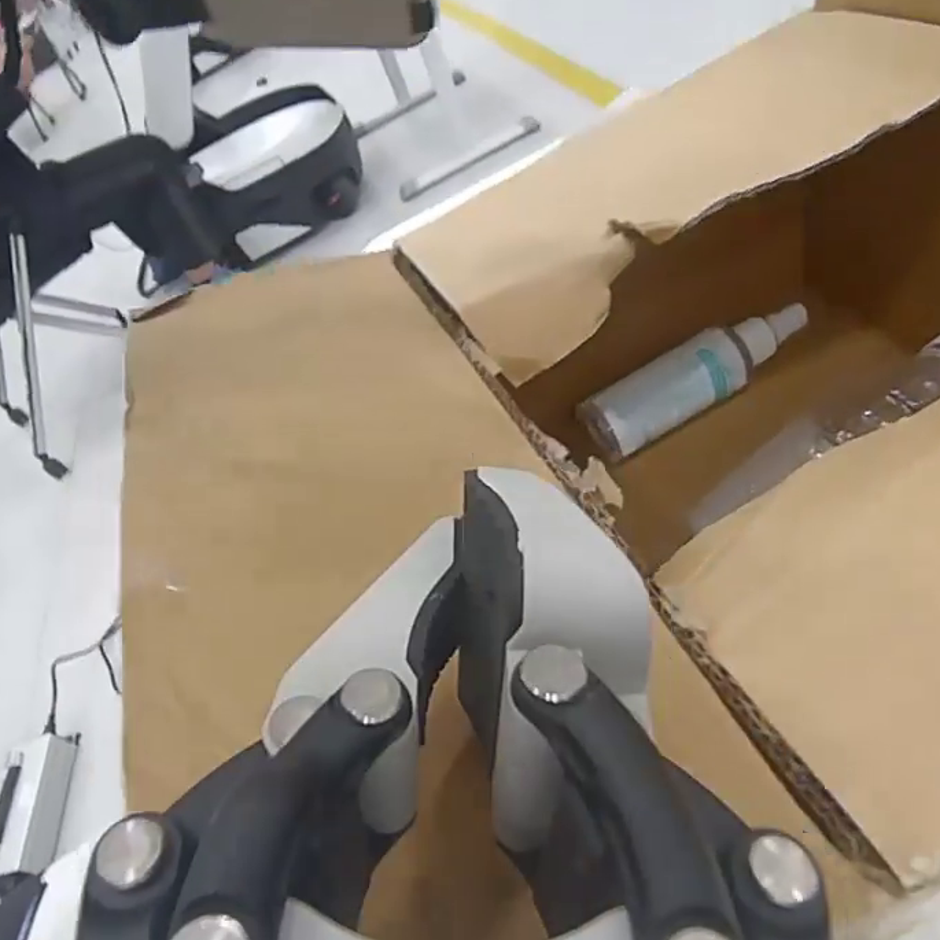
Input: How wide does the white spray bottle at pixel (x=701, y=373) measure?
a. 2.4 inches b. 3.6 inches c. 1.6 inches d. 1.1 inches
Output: c. 1.6 inches
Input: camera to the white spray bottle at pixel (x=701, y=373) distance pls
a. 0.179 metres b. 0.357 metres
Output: b. 0.357 metres
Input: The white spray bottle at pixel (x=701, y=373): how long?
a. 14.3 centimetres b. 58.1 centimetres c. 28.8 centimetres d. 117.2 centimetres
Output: a. 14.3 centimetres
